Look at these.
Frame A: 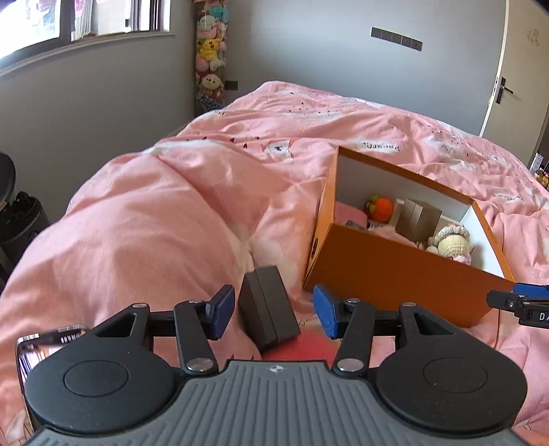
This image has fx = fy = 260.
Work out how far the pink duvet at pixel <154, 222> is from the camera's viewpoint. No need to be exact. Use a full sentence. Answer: Relative to the camera, the pink duvet at pixel <154, 222> sits at a depth of 21 centimetres.
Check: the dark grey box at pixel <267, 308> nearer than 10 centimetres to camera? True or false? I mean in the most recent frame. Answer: false
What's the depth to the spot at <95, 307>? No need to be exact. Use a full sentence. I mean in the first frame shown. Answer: From where the picture was taken, the spot at <95, 307> is about 14 centimetres away.
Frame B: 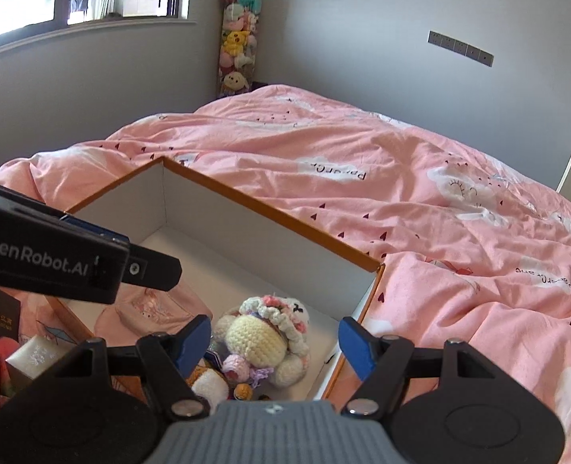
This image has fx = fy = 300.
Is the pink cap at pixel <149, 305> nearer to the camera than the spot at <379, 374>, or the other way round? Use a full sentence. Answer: Between the spot at <379, 374> and the pink cap at pixel <149, 305>, the lens is nearest to the spot at <379, 374>.
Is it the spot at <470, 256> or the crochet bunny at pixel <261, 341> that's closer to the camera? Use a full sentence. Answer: When the spot at <470, 256> and the crochet bunny at pixel <261, 341> are compared by distance to the camera, the closer is the crochet bunny at pixel <261, 341>.
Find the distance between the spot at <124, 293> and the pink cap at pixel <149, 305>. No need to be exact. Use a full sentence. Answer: Between the spot at <124, 293> and the pink cap at pixel <149, 305>, the distance is 3 centimetres.
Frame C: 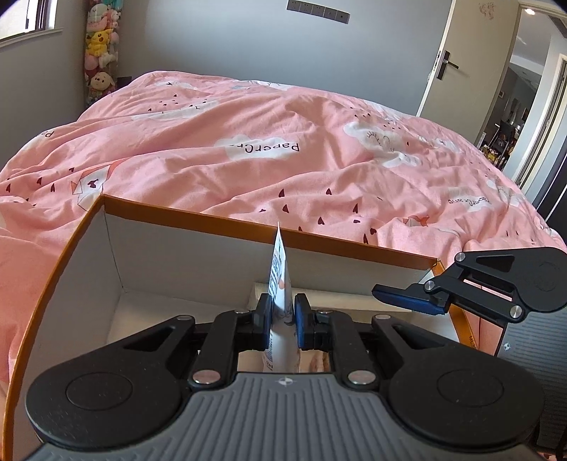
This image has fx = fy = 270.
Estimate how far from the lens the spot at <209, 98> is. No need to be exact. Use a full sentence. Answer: The image puts the spot at <209, 98> at a depth of 73 centimetres.
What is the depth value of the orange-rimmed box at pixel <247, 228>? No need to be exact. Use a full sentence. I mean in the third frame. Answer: The z-distance from the camera to the orange-rimmed box at pixel <247, 228> is 18 centimetres.
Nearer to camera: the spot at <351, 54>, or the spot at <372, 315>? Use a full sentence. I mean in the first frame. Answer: Of the spot at <351, 54> and the spot at <372, 315>, the one in front from the camera's view is the spot at <372, 315>.
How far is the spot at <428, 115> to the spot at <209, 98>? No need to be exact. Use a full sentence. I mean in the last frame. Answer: A straight line from the spot at <428, 115> to the spot at <209, 98> would be 182 centimetres long.
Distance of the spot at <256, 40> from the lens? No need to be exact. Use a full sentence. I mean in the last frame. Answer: The distance between the lens and the spot at <256, 40> is 145 centimetres.
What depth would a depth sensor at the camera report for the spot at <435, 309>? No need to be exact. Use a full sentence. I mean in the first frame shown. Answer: The z-distance from the camera to the spot at <435, 309> is 29 centimetres.
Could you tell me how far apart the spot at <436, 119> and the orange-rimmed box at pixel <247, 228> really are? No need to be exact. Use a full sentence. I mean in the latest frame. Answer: The vector from the spot at <436, 119> to the orange-rimmed box at pixel <247, 228> has a length of 226 centimetres.
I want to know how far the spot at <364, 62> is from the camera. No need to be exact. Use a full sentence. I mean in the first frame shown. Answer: From the lens, the spot at <364, 62> is about 167 centimetres away.
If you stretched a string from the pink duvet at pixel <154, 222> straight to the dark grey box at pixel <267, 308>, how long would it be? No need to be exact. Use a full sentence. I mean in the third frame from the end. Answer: The pink duvet at pixel <154, 222> and the dark grey box at pixel <267, 308> are 13 centimetres apart.
